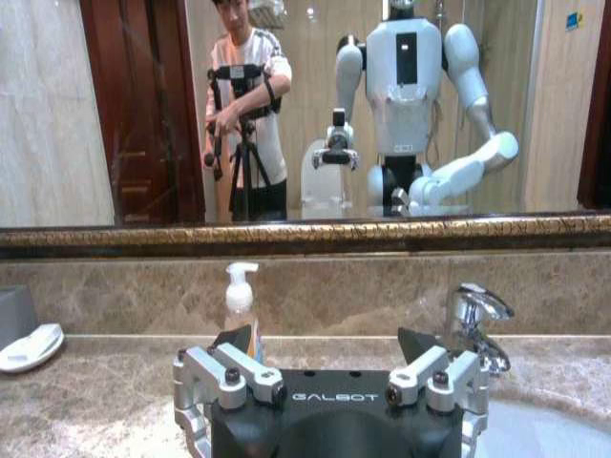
I need to know: is the surface at <61, 218> nearer the camera than the surface at <321, 247> is? Answer yes or no.
No
Tell me which of the surface at <140, 53> and the surface at <87, 400> is more distant from the lens.
The surface at <140, 53>
Checking: how far is the surface at <153, 315> from my camera right now? (in m)
0.610 m
Depth reading at the surface at <385, 305>? (in m)
0.548 m
